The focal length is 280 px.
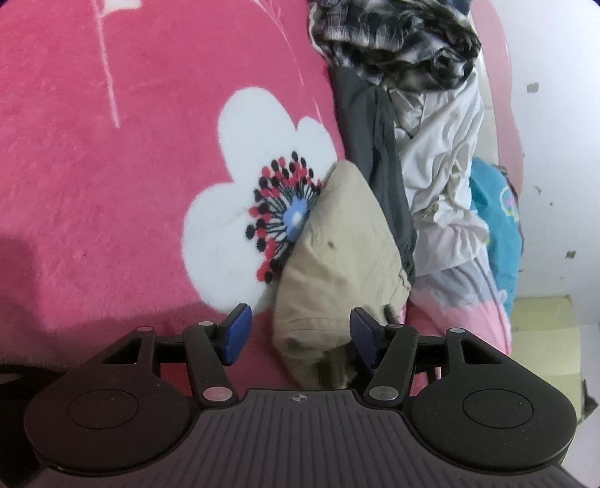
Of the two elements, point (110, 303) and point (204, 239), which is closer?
point (110, 303)

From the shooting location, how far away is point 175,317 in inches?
5.97

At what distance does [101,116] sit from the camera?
106mm

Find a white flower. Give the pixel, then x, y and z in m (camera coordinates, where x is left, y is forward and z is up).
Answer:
(244, 188), at (0.040, 0.198, 0.045)

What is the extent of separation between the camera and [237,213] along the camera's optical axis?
193 millimetres

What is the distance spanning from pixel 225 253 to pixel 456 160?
0.50 m

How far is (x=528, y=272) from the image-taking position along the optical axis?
145.0cm

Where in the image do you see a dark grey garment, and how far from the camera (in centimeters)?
(379, 150), 38.6 centimeters

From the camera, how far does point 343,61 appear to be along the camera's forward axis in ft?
1.12

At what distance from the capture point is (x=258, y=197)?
20.9 cm

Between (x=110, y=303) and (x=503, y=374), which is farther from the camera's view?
(x=110, y=303)

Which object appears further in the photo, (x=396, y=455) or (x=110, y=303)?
(x=110, y=303)

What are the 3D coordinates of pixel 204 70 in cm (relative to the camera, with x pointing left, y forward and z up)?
(6.5, 15.8, 12.3)

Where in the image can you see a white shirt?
(443,158)

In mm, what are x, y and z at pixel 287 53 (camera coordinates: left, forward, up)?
(13, 240, 203)

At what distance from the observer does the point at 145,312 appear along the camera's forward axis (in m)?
0.14

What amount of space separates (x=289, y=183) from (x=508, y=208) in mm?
750

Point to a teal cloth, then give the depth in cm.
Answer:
(495,225), 64.5 cm

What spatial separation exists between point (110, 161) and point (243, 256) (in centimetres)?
11.2

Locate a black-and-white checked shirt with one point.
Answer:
(398,38)

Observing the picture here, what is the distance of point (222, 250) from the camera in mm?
183

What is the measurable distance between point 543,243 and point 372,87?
170.3 cm
